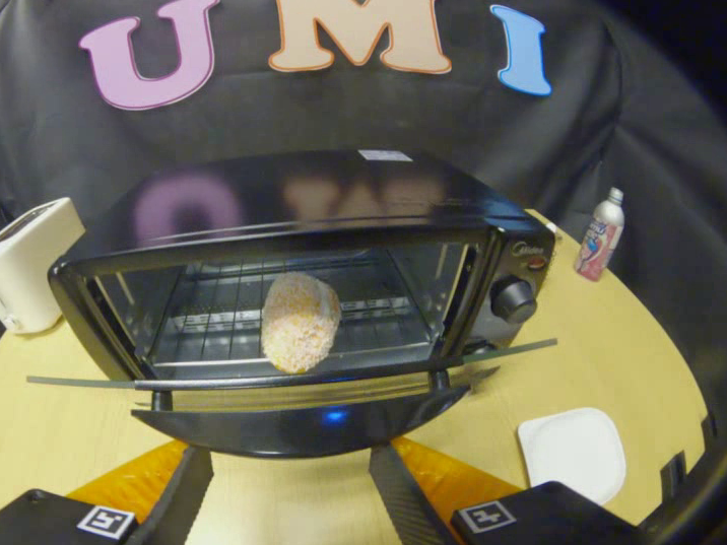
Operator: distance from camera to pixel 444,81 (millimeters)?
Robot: Depth: 554 millimeters.
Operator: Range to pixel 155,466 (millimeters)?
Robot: Pixel 155,466 sits about 82 millimeters away.
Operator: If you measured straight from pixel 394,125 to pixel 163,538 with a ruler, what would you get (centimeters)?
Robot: It's about 70.8 centimeters.
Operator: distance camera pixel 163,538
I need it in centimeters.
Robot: Pixel 163,538 sits about 4.9 centimeters away.
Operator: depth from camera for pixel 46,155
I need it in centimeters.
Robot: I'd say 43.6 centimeters.
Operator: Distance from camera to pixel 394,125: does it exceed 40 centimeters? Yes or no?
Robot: Yes.
